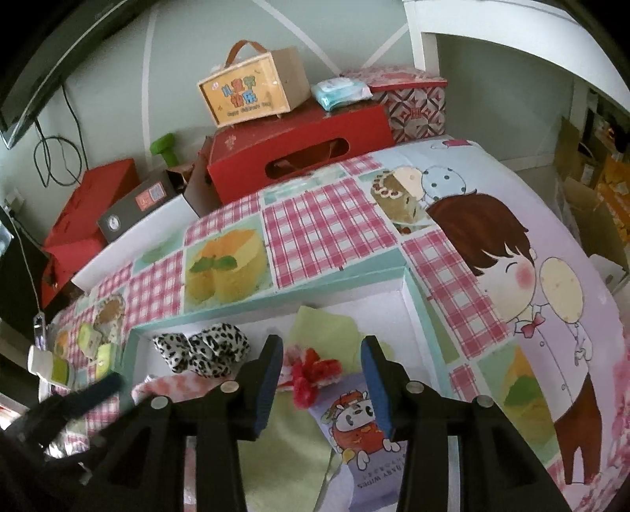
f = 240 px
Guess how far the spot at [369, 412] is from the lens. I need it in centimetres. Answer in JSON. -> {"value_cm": 13.1}
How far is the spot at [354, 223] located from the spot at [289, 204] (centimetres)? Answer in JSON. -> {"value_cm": 8.9}
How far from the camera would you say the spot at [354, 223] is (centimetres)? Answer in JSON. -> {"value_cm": 24.6}
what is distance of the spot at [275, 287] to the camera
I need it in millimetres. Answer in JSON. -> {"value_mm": 225}
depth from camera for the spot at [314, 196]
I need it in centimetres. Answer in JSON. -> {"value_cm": 28.2}
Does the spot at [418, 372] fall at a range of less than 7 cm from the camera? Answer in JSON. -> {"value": false}
